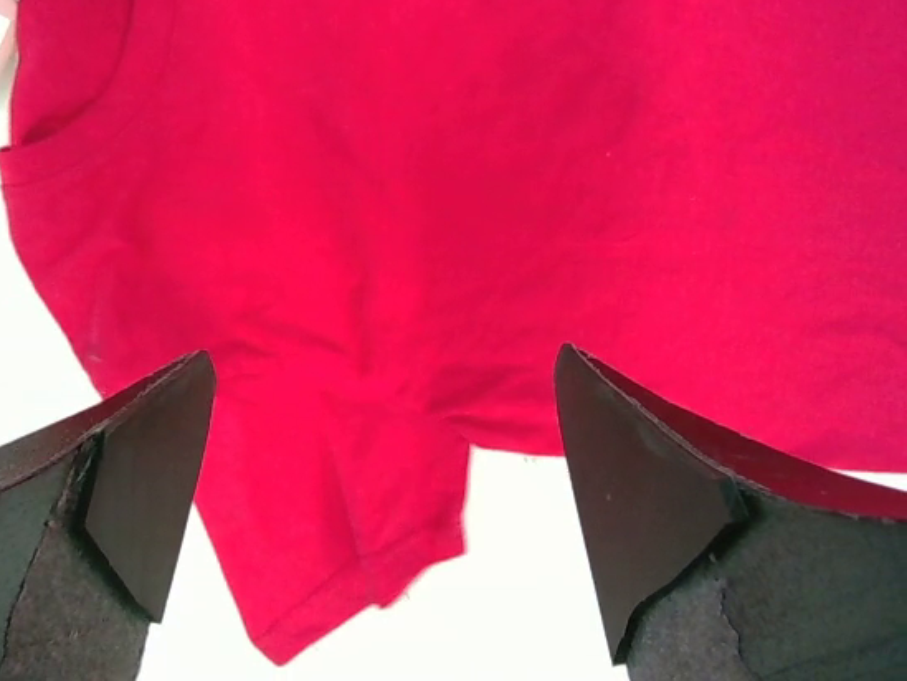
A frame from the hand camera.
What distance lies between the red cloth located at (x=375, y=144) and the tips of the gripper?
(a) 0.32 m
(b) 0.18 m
(b) 0.18 m

